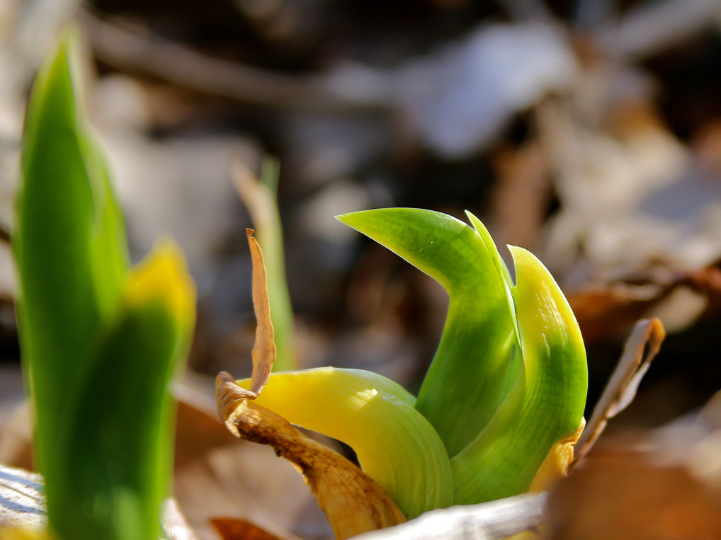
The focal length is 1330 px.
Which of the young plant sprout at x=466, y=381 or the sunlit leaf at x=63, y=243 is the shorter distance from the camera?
the sunlit leaf
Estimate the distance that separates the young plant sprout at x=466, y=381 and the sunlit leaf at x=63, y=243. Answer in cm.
approx. 5.6 cm
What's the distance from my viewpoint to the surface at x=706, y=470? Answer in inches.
approx. 5.3 in
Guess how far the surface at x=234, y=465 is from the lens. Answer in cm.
approx. 23.0 cm
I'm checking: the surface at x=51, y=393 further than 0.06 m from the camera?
yes
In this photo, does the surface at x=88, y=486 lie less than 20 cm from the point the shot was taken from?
yes
